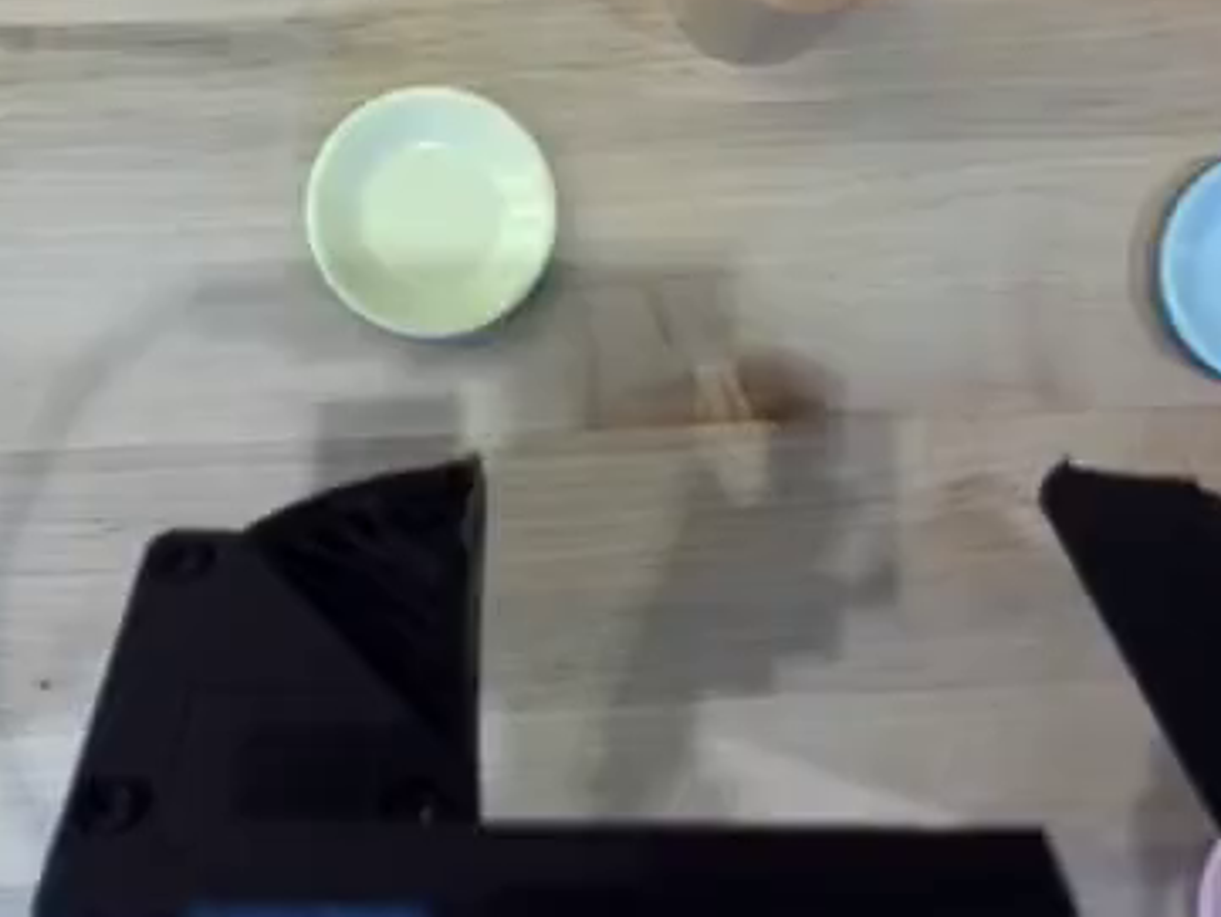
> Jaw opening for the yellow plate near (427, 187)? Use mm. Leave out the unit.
79
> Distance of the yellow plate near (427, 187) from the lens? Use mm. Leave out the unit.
398
